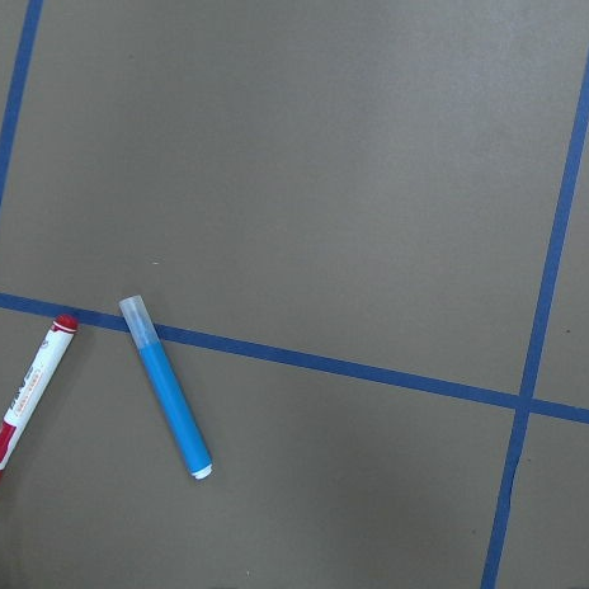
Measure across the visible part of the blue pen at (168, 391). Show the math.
Real size ≈ 13.2 cm
Opposite edges: (129, 298), (204, 476)
Apparent size = √((204 - 129)² + (476 - 298)²) = 193 px
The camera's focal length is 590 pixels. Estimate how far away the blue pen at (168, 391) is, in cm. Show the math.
Depth = focal length × real size / apparent size = 590 × 13.2 / 193 = 40.4 cm
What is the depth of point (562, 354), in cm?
42.0
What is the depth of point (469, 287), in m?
0.420
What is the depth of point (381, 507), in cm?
41.5
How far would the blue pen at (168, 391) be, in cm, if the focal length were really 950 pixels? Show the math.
Depth = focal length × real size / apparent size = 950 × 13.2 / 193 = 65.0 cm
